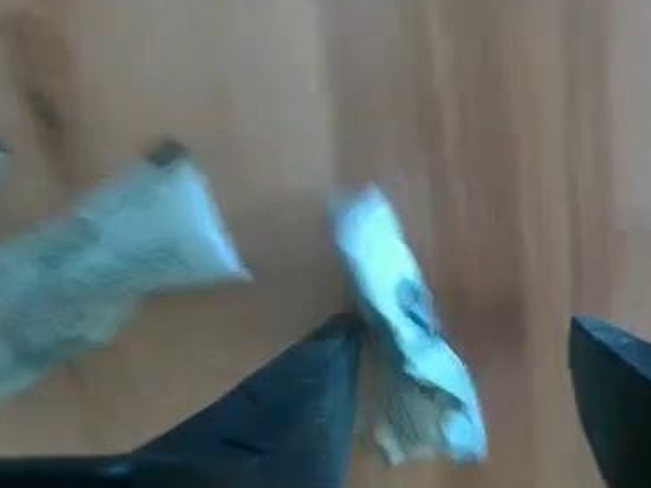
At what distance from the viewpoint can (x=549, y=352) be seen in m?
0.11

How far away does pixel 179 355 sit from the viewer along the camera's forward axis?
119mm

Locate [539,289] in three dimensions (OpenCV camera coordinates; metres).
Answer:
(0.043, 0.009, 0.108)

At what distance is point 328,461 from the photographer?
0.08 m

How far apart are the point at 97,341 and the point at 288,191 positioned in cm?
4.7

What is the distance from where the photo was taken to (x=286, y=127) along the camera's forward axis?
108 millimetres

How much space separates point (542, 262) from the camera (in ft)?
0.35

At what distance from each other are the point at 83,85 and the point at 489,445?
0.348ft

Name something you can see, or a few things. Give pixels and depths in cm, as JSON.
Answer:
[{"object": "loose sachet", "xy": [406, 350], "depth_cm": 9.8}]

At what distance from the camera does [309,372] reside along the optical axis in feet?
0.27

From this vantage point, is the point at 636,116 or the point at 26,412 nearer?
the point at 636,116

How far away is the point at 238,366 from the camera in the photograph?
118mm

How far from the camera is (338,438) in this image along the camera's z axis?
3.53 inches

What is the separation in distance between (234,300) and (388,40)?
0.06m

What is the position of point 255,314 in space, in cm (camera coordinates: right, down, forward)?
(-1.3, 1.4, 11.5)

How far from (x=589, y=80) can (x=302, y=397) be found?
0.253ft

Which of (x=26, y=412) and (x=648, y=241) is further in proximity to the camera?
(x=26, y=412)
